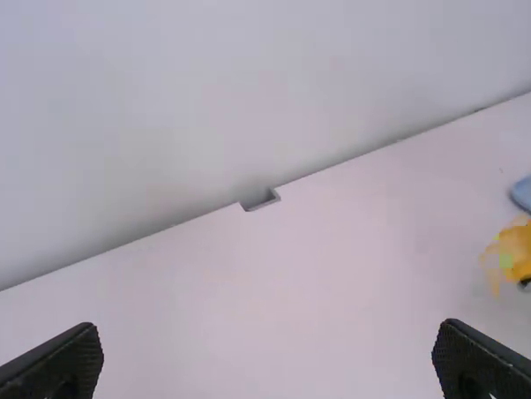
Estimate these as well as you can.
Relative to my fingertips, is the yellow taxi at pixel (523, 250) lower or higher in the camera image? higher
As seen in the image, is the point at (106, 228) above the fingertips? yes
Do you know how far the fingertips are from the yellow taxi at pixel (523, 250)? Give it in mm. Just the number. 335
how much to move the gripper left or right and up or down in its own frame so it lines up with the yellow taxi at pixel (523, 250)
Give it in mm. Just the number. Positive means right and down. 244, 100
